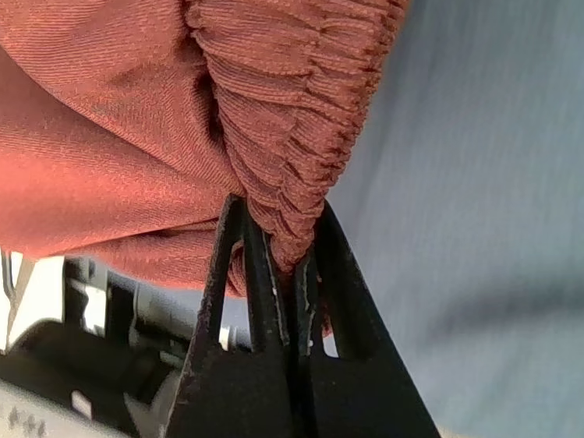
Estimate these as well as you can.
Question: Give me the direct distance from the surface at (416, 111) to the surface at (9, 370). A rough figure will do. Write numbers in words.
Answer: Forty centimetres.

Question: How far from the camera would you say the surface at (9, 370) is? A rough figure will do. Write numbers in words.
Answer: Forty centimetres.

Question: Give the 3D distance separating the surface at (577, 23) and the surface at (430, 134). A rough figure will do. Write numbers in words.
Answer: Five centimetres.

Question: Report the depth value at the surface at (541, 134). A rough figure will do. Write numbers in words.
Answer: Fifteen centimetres.

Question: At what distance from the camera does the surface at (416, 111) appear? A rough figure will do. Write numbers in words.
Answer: Sixteen centimetres.

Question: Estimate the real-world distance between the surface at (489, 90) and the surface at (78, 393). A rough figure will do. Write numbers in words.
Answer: Thirty-nine centimetres.

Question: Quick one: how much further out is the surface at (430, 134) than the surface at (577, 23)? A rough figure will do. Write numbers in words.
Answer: Two centimetres.

